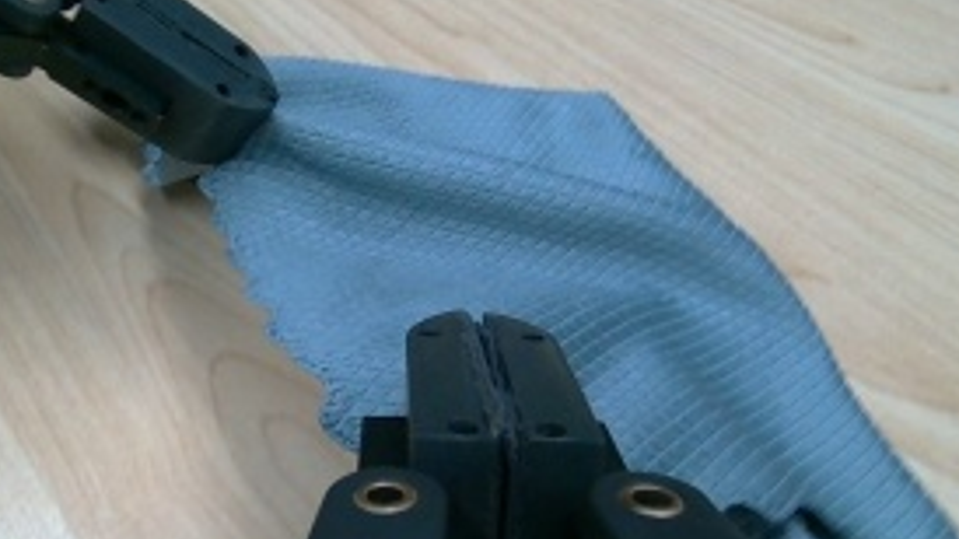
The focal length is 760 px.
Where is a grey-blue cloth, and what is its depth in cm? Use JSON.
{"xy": [425, 197], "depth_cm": 17.3}
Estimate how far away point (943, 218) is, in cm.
20.3
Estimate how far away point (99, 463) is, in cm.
16.5
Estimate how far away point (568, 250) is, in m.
0.172
